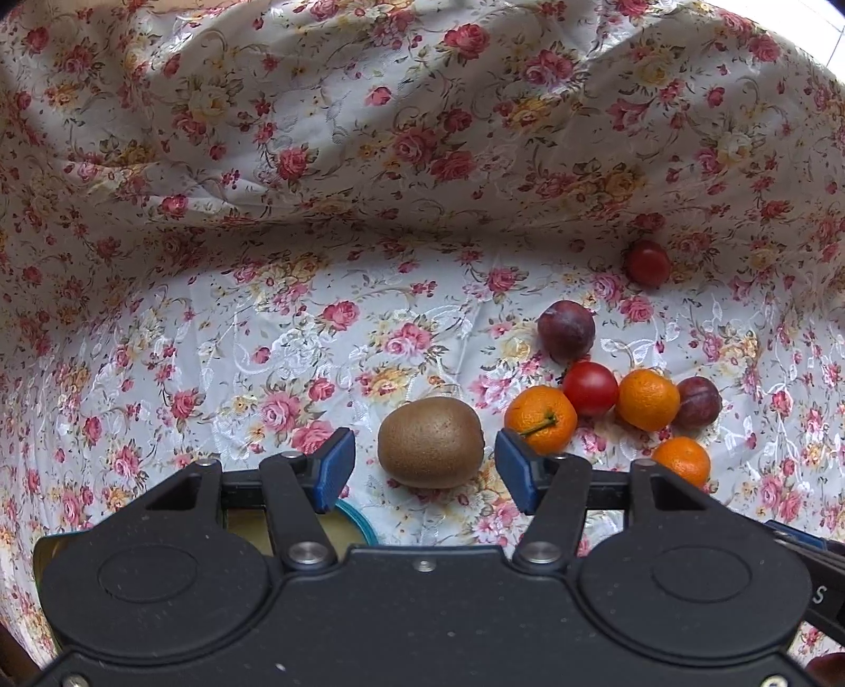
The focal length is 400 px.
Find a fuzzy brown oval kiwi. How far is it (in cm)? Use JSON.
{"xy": [431, 442], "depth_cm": 19.9}
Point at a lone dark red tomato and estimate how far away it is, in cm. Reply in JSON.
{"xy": [647, 263], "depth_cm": 26.6}
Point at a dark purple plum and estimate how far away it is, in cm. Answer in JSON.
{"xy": [566, 331], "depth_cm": 23.7}
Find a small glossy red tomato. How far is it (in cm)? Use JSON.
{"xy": [590, 389], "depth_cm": 22.3}
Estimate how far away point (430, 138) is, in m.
0.228
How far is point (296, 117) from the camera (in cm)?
22.0
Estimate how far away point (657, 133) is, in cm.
19.5
